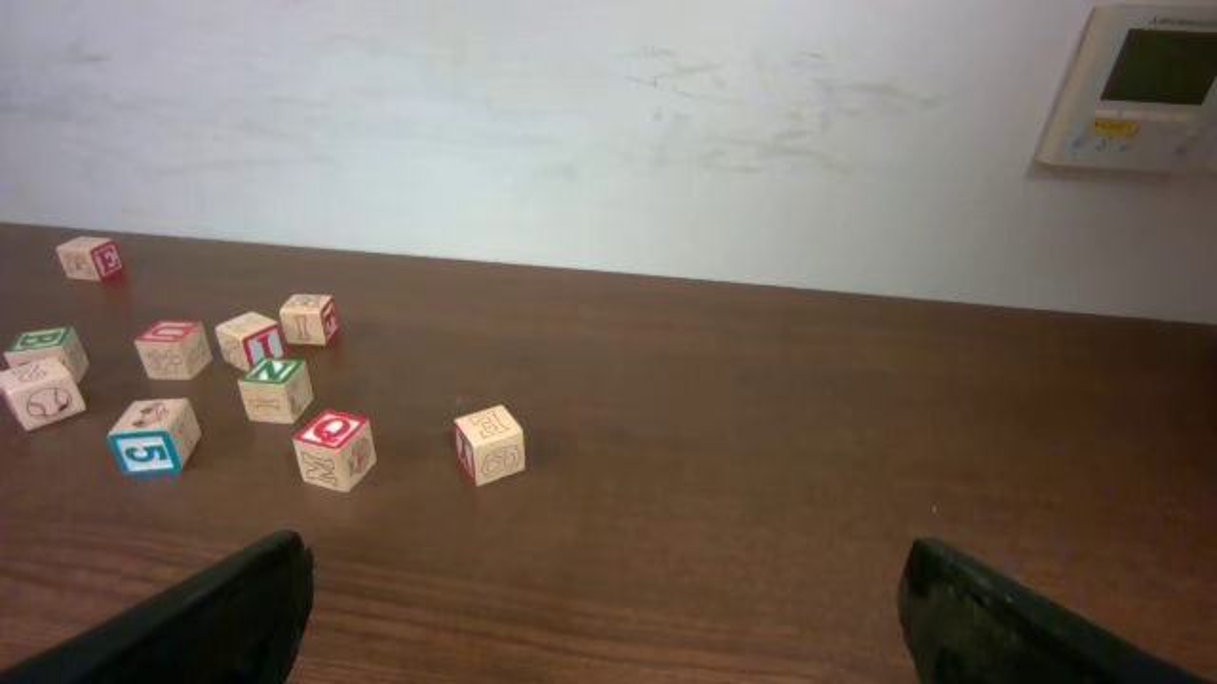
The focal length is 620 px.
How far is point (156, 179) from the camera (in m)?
0.625
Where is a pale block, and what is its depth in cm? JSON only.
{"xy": [487, 428], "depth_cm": 35.1}
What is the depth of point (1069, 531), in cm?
34.8
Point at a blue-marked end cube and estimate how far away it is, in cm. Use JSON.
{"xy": [145, 453], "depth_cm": 33.8}
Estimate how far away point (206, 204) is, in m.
0.634
